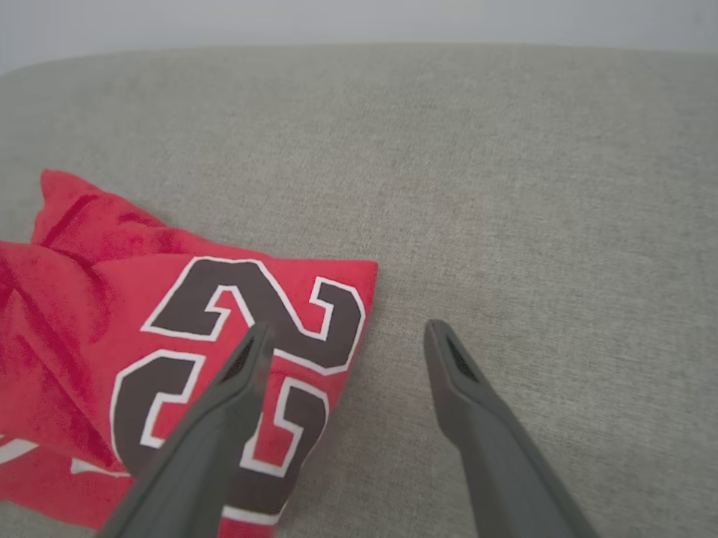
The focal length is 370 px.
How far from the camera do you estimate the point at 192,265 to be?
161 millimetres

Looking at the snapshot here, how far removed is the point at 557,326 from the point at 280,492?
0.133 metres

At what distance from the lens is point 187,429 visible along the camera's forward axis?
0.226 feet

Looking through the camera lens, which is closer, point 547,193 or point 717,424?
point 717,424

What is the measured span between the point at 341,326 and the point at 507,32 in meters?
0.469

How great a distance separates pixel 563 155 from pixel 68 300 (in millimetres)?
270

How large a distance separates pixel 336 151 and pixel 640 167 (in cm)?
17.8

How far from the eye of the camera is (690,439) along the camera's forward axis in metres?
0.143

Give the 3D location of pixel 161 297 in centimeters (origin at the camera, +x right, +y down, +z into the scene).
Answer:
(-8.2, 1.2, 14.8)

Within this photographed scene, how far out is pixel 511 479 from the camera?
63mm

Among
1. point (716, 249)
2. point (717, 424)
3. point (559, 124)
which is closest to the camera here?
point (717, 424)

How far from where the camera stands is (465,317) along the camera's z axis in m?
0.177

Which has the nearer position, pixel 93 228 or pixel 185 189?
pixel 93 228

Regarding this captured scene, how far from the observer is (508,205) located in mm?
207

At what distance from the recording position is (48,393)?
13.5 cm

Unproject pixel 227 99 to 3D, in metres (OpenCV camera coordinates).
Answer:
(-0.114, -0.147, 0.312)

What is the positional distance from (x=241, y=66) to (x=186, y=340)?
0.310 meters

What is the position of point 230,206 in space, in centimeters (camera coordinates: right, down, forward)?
(-8.3, -4.0, 23.5)

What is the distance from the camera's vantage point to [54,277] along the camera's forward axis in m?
0.159

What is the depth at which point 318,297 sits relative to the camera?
153 mm

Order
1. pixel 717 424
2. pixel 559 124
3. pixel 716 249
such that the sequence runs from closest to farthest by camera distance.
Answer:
pixel 717 424
pixel 716 249
pixel 559 124

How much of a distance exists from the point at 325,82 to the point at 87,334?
0.254m

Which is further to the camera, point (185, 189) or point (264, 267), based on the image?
point (185, 189)
